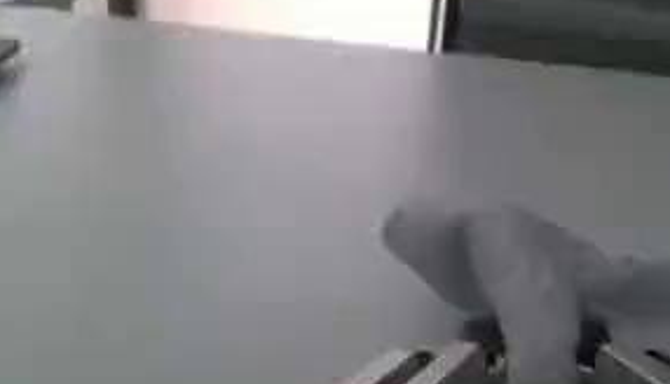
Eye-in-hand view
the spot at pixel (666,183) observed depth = 39.7 centimetres
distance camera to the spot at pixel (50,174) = 37.9 centimetres
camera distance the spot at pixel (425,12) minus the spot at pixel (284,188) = 130.5 centimetres
